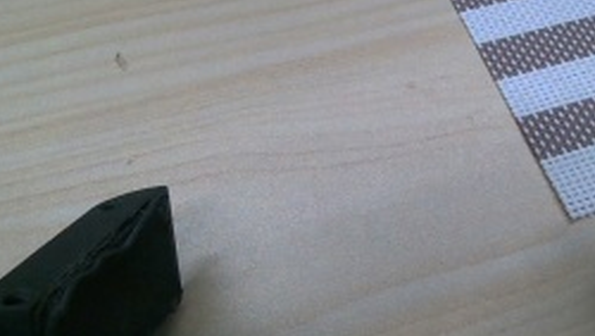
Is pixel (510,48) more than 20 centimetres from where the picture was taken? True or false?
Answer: false
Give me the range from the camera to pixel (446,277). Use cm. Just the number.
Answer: 9.7
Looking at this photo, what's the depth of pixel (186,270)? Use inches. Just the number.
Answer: 4.1
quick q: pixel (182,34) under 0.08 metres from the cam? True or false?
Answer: false
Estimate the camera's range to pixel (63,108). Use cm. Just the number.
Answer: 12.7
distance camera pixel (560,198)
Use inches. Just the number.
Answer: 4.0
